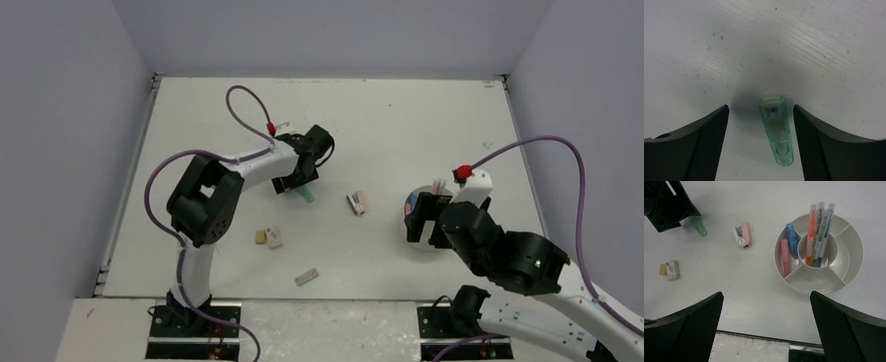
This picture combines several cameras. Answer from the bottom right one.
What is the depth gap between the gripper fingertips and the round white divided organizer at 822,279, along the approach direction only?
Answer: 10.6 centimeters
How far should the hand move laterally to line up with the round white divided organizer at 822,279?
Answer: 11.3 centimeters to the right
